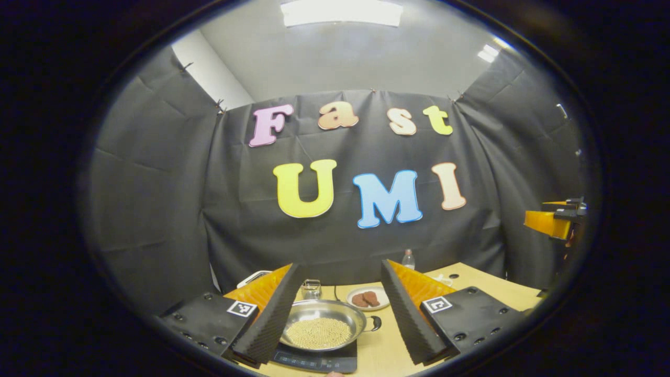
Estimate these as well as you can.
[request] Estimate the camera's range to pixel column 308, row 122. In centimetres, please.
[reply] 100.0 cm
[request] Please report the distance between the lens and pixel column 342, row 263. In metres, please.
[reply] 0.809 m
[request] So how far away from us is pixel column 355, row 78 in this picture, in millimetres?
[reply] 1945 mm
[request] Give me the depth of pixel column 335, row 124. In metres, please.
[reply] 0.987 m
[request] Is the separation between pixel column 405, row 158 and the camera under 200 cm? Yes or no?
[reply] yes
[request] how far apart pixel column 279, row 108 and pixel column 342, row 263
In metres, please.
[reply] 1.231 m
